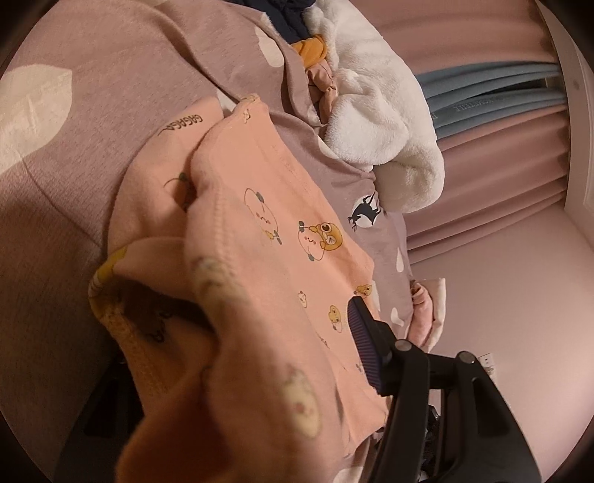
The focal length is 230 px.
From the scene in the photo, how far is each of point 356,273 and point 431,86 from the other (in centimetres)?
119.4

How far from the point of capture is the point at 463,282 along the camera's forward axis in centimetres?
127.9

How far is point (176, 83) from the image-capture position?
11.0cm

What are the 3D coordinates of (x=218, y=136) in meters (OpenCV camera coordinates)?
(-0.039, -0.053, 0.099)

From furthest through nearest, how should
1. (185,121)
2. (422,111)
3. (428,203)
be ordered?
(428,203) > (422,111) > (185,121)

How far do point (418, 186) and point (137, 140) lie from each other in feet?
1.562

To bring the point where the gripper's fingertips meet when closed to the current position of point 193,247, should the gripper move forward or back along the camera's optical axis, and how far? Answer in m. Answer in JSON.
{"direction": "back", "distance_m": 0.079}

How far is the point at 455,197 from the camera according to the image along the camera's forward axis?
1210 millimetres

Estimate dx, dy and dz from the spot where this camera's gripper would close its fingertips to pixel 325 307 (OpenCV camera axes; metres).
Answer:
(0.023, 0.019, 0.058)

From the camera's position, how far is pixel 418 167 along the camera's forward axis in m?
0.407

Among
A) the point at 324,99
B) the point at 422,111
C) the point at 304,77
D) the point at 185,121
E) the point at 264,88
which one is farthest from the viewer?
the point at 422,111

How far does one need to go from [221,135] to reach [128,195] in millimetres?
61

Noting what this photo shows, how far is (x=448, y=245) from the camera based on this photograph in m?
1.453

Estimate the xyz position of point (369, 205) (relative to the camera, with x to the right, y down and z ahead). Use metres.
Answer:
(0.144, -0.077, 0.442)

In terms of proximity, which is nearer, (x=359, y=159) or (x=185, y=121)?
(x=185, y=121)

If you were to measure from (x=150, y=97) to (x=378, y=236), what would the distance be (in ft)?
1.541

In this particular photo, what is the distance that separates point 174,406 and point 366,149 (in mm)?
398

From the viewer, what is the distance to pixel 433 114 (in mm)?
903

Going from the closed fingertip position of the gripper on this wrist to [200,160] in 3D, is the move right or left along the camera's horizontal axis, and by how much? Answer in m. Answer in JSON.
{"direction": "left", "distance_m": 0.038}

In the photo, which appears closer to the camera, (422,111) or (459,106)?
(422,111)

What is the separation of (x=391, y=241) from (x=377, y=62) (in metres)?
0.397

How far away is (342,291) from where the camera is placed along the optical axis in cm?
22.8

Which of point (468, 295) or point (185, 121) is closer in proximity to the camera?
point (185, 121)

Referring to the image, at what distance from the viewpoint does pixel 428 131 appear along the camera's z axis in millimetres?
377

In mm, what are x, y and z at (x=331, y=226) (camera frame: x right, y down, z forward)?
(32, -16, 212)

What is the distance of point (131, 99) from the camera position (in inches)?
3.01

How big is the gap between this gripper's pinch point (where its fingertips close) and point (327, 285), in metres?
0.081
